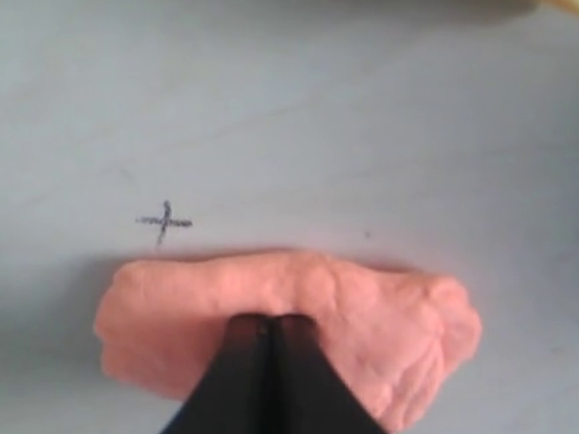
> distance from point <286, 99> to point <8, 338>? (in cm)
around 7.5 cm
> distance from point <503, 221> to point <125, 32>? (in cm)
around 7.3 cm
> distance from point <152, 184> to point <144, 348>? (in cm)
around 2.9 cm
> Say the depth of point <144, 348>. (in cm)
around 11.7 cm
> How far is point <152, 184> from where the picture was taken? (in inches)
around 4.6 in
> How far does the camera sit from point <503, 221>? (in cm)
around 11.9 cm
